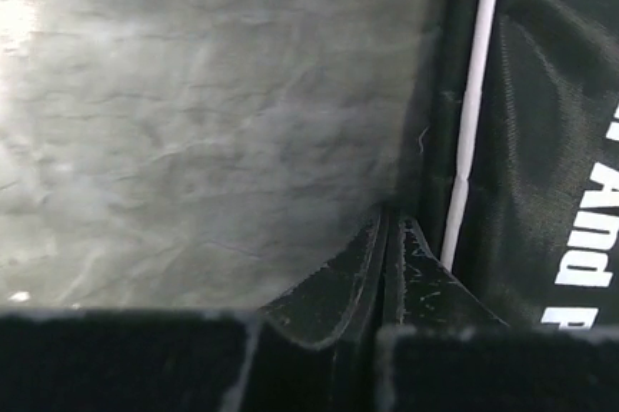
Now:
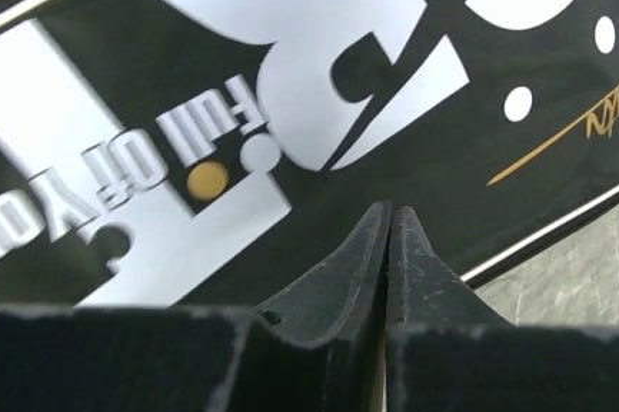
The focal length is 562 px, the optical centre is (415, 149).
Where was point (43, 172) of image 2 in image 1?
out of view
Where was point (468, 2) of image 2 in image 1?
out of view
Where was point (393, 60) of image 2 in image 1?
out of view
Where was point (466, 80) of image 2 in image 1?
out of view
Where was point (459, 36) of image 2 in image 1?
out of view
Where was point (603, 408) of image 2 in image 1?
on the gripper
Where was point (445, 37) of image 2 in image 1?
out of view
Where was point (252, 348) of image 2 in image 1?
on the gripper
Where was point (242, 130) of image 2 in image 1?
out of view
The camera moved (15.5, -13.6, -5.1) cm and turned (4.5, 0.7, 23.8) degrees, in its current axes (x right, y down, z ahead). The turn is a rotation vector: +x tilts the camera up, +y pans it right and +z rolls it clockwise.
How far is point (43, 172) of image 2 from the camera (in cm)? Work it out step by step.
In image 1: out of view, so can't triangulate
Estimated depth ≈ 16.5 cm
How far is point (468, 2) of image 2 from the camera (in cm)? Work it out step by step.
In image 1: out of view, so can't triangulate
Estimated depth ≈ 23.2 cm
